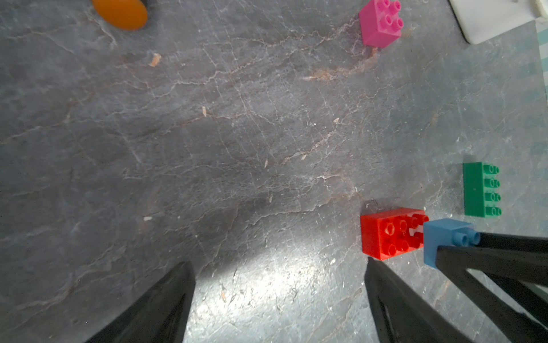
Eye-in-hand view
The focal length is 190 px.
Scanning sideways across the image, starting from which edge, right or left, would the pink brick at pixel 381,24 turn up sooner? Right.
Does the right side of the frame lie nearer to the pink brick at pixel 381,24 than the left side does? Yes.
